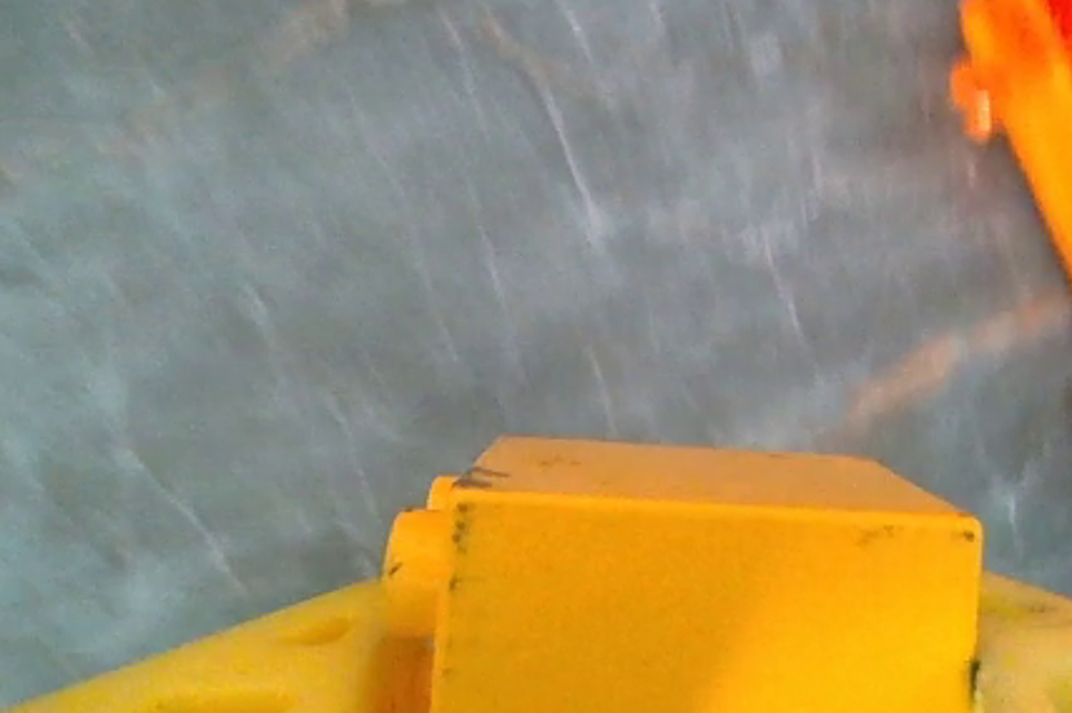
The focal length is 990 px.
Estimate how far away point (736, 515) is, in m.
0.068
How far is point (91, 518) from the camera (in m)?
0.134
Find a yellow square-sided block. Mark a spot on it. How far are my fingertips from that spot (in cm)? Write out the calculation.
Where the fingertips would meet: pixel (673, 619), depth ≈ 9.4 cm
Yellow square-sided block: pixel (704, 651), depth ≈ 6.8 cm
Forward = object depth - fingertip depth = 6.8 - 9.4 = -2.6 cm
Right of the fingertips ≈ 0.2 cm
Down from the fingertips ≈ -0.7 cm
Distance = sqrt(forward^2 + right^2 + down^2) = sqrt((-2.6)^2 + 0.2^2 + (-0.7)^2) = 2.7 cm
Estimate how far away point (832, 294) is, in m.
0.158
